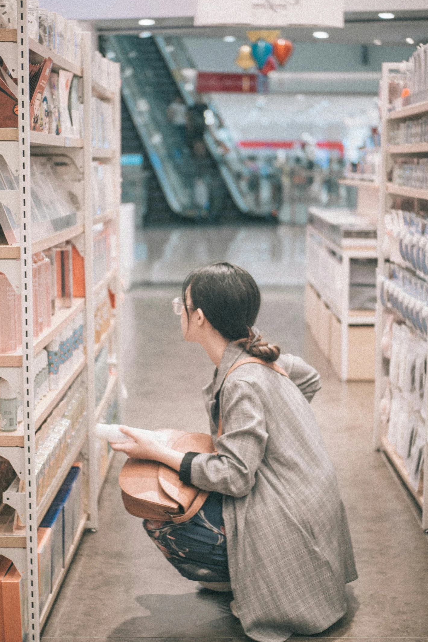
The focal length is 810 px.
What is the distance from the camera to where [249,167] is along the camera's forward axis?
876 inches

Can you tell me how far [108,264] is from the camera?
14.1 ft

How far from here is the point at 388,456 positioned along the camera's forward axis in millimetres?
4533

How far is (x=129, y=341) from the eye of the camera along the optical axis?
7614 millimetres

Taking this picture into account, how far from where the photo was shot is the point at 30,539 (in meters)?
2.38

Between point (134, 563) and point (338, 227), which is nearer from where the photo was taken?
point (134, 563)

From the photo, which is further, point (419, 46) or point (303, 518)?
point (419, 46)

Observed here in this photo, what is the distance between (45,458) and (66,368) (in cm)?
56

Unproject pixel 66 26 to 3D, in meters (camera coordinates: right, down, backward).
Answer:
(-0.56, -1.12, -3.07)

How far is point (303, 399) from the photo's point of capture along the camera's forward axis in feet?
8.79

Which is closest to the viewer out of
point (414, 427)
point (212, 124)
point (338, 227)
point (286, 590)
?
point (286, 590)

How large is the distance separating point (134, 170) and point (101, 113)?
1440cm

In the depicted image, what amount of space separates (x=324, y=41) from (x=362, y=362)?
20.8 feet

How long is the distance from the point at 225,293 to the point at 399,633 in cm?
131

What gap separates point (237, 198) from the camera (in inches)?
854

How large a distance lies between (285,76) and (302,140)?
9.54 feet

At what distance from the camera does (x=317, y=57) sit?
1939 cm

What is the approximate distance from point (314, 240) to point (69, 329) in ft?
18.8

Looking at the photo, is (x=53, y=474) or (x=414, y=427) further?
(x=414, y=427)

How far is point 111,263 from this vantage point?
451 cm

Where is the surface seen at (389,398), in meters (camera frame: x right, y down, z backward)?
(0.97, 0.43, -4.46)

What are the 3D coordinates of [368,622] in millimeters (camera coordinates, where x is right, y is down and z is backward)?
(535, 1049, -2787)

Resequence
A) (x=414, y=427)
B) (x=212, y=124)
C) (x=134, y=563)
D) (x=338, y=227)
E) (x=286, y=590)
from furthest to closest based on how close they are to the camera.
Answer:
(x=212, y=124) → (x=338, y=227) → (x=414, y=427) → (x=134, y=563) → (x=286, y=590)
